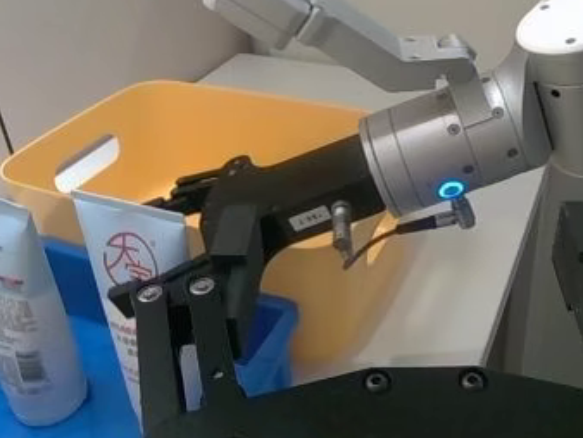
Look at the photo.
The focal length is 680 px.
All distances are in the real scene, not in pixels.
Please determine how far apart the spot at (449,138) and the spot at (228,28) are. 28.4 inches
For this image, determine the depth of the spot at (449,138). 12.2 inches
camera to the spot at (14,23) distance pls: 25.0 inches
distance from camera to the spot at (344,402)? 5.0 inches
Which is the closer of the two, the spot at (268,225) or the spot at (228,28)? the spot at (268,225)
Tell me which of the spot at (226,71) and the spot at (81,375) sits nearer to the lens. the spot at (81,375)
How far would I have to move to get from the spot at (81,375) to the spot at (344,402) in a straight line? 15.5 inches
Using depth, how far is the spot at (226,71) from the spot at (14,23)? 14.0 inches
